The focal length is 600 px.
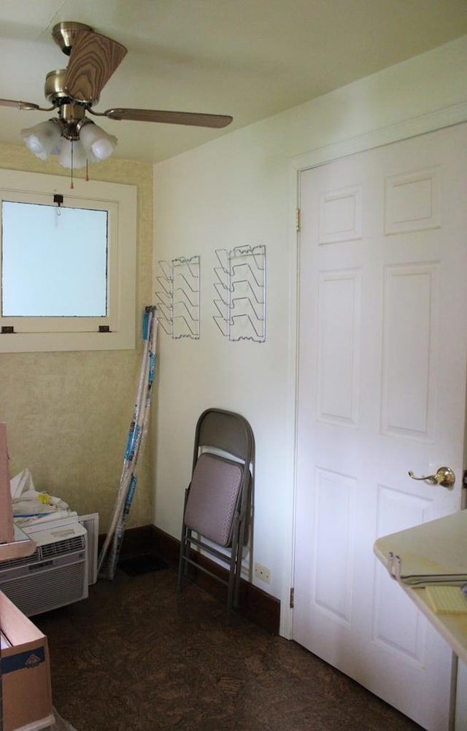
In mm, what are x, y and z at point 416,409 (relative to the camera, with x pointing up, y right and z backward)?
(-167, 691, -2256)

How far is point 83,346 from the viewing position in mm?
3633

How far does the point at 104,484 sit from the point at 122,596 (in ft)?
2.42

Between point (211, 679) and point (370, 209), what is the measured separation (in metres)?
2.09

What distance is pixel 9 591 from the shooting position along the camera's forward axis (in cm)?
287

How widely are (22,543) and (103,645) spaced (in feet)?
5.83

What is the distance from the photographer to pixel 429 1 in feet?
5.83

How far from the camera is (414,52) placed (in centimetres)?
214

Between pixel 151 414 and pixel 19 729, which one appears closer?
pixel 19 729

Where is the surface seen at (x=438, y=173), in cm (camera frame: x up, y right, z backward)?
(69, 74, -214)

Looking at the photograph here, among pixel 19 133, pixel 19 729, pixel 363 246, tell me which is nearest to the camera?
pixel 19 729

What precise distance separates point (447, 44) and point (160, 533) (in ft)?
10.2

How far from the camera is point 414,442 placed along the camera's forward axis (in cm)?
226

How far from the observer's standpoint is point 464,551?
1415 millimetres

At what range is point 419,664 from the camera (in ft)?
7.39

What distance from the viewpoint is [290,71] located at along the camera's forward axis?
2.31 meters

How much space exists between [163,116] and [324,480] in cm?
163

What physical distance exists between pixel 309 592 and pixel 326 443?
0.71 meters

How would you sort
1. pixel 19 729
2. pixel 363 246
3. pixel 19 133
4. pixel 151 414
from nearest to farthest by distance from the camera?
pixel 19 729
pixel 363 246
pixel 19 133
pixel 151 414

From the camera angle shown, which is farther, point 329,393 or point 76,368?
point 76,368

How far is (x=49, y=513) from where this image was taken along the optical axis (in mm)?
3203

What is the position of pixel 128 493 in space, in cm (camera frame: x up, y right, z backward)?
(-78, -64, -365)

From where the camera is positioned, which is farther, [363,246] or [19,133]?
[19,133]
